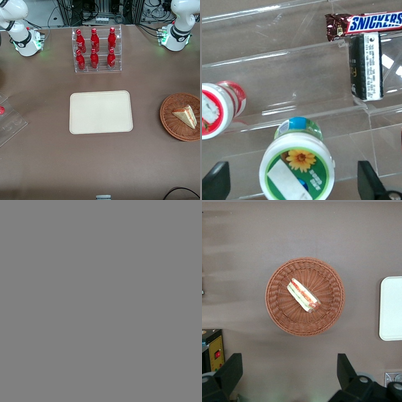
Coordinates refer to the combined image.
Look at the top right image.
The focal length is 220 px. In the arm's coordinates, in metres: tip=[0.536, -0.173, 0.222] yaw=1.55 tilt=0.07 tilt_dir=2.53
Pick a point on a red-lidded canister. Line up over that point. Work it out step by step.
Red-lidded canister: at (203, 111)
Where the gripper would land: (294, 163)
Offset right in the picture: about -0.089 m
Offset up in the picture: about 0.029 m
Picture right, in the arm's axes = (cos(yaw), sin(yaw)) = (cos(1.55), sin(1.55)) = (0.021, 1.000)
Picture up, in the arm's axes = (-sin(yaw), cos(yaw)) = (-1.000, 0.021)
Move = offset right * picture right + offset up * picture up = -0.089 * (0.021, 1.000) + 0.029 * (-1.000, 0.021) = (-0.031, -0.088) m
Target = tip + move = (0.536, -0.173) + (-0.031, -0.088) = (0.505, -0.261) m
Distance to move = sqrt((-0.031)^2 + (-0.088)^2) = 0.093 m
Lined up already (within 0.02 m)? 0.093 >= 0.02, so no
